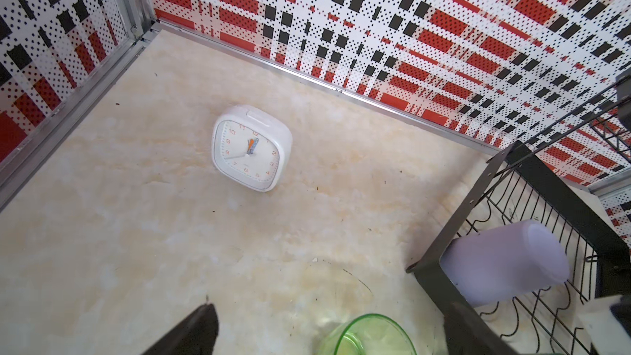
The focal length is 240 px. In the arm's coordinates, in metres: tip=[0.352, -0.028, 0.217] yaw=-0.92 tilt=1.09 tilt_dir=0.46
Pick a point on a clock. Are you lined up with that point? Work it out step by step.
Clock: at (250, 137)
Going straight down, the gripper lands at: (264, 342)
Gap right in the image ≈ -0.051 m
Gap up in the image ≈ 0.187 m
Image right, in the arm's axes = (cos(yaw), sin(yaw)) = (cos(-0.92), sin(-0.92)) = (0.606, -0.796)
Image up, in the arm's axes = (-sin(yaw), cos(yaw)) = (0.796, 0.606)
Move = gap right * image right + gap up * image up = -0.051 * (0.606, -0.796) + 0.187 * (0.796, 0.606) = (0.118, 0.154) m
Goal = tip + move = (0.352, -0.028) + (0.118, 0.154) = (0.470, 0.126) m
Distance to move = sqrt(0.118^2 + 0.154^2) = 0.194 m
Lined up (within 0.02 m)? 0.194 >= 0.02, so no
